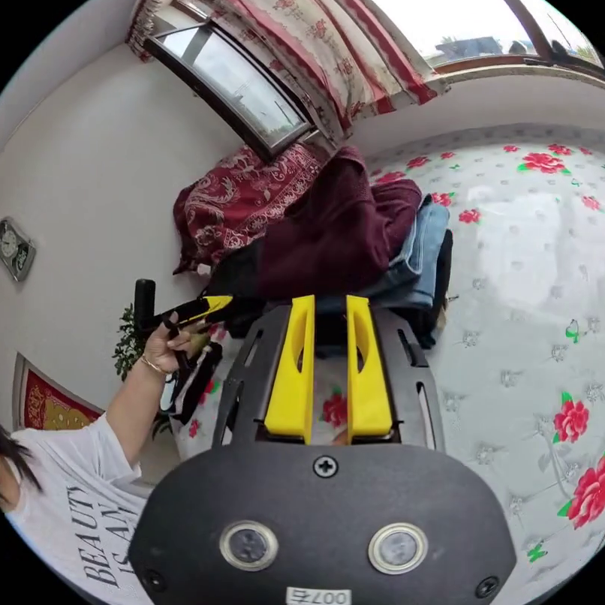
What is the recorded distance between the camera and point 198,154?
4.395 feet

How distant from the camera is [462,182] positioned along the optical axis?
590mm

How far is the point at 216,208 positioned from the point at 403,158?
1166 mm

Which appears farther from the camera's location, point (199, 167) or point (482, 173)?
point (199, 167)

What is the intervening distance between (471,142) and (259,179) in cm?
127.6

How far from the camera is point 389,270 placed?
23.2cm

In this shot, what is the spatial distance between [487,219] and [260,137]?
135.8 centimetres

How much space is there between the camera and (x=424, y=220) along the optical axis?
239 mm

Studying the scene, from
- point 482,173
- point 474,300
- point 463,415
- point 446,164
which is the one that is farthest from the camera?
point 446,164

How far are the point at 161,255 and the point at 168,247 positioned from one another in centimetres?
7.9

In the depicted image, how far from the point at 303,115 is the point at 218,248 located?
50.74 inches

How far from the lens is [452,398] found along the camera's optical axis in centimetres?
29.8

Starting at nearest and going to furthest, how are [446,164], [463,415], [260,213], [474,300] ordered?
[463,415] < [474,300] < [446,164] < [260,213]

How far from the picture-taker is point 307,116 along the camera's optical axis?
51.47 inches

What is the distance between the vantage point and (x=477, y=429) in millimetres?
235

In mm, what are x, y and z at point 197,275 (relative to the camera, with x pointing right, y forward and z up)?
(-822, 1525, 212)

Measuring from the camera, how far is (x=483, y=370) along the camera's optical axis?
284mm

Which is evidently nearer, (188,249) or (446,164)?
(446,164)

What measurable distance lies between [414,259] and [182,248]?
1.62m

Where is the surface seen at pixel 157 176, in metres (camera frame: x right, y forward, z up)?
(-1.111, 1.212, 0.935)

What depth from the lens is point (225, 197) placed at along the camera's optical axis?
3.835ft

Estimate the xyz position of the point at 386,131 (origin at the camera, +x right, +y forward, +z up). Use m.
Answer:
(0.504, 0.998, 1.077)
